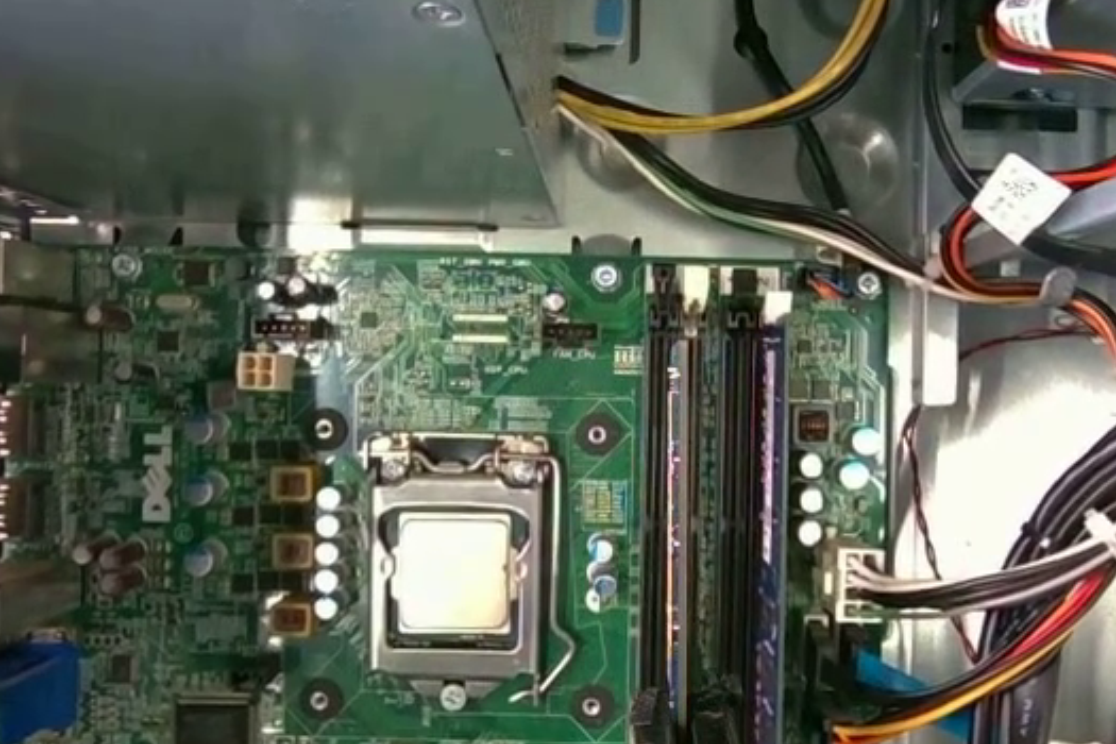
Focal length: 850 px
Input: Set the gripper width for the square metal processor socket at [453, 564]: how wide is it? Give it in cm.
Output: 3.1 centimetres
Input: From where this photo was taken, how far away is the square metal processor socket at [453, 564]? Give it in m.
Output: 0.227 metres
